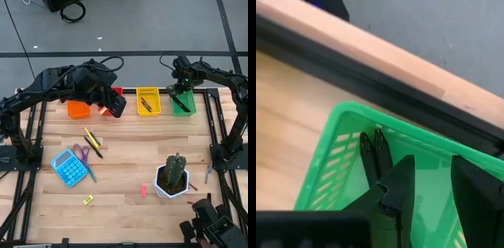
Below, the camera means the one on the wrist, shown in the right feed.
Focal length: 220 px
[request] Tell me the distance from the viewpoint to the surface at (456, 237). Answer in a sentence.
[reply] Looking through the camera, the surface at (456, 237) is about 15.5 cm away.
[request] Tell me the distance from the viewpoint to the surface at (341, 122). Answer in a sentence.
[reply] Looking through the camera, the surface at (341, 122) is about 10.8 cm away.
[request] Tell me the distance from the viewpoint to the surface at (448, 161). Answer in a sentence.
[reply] Looking through the camera, the surface at (448, 161) is about 15.9 cm away.
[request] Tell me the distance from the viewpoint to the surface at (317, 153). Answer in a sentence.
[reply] Looking through the camera, the surface at (317, 153) is about 10.7 cm away.
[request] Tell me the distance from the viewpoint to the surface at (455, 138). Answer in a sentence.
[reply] Looking through the camera, the surface at (455, 138) is about 14.8 cm away.
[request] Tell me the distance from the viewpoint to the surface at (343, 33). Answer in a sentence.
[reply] Looking through the camera, the surface at (343, 33) is about 16.1 cm away.
